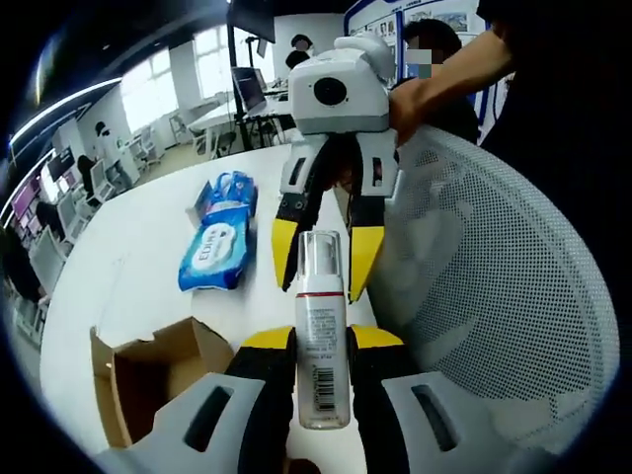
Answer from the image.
1. Need depth of the wipes at (218, 242) from the camera.
Options: 32.2 cm | 67.0 cm
32.2 cm
2. Estimate depth: the point at (345, 267).
Options: 8.1 cm | 31.9 cm | 4.1 cm | 16.1 cm
31.9 cm
3. How far into the scene is the point at (173, 223), counting from the camera?
Options: 91.8 cm | 42.9 cm
42.9 cm
